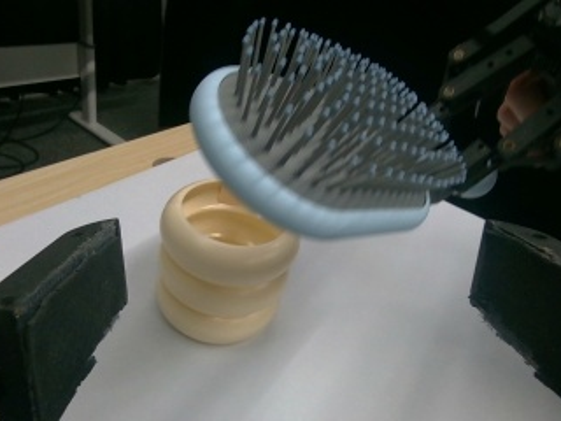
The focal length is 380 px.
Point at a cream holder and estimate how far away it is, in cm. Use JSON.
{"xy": [227, 253], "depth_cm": 24.2}
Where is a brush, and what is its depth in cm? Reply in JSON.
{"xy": [335, 185], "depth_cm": 11.1}
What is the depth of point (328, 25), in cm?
119.7
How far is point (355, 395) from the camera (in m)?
0.290
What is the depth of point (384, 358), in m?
0.325
